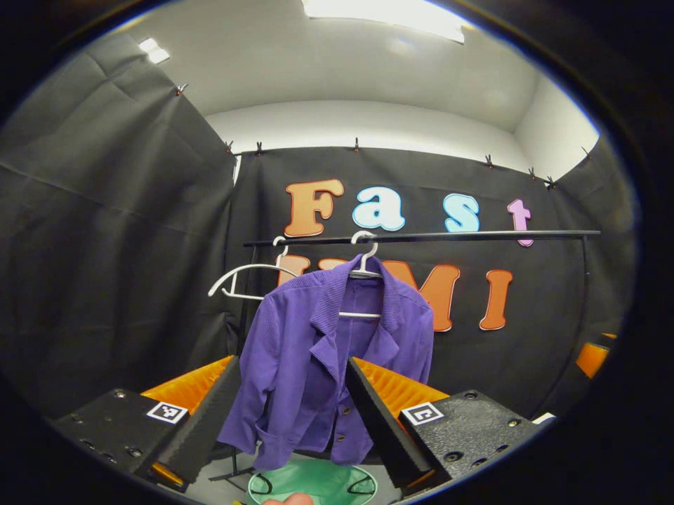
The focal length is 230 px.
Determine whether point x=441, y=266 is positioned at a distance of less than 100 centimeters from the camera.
yes
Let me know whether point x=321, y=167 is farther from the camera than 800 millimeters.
yes
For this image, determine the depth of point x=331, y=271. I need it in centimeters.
approx. 42.7 centimeters
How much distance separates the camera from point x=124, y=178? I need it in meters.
approx. 0.400 meters
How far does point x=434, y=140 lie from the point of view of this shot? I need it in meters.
approx. 1.682 meters
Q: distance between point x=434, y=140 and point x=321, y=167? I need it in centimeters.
approx. 135.4 centimeters
